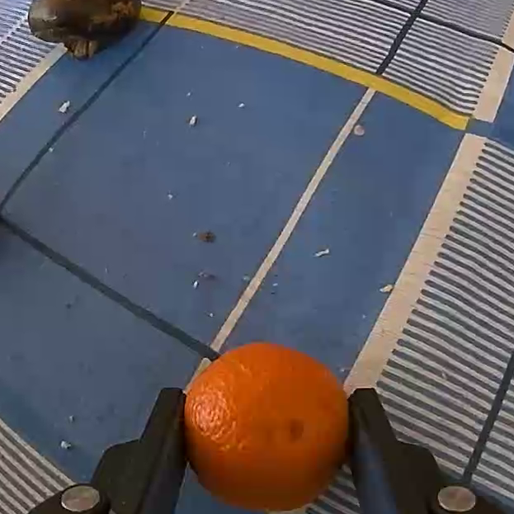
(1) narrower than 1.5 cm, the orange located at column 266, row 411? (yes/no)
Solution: No
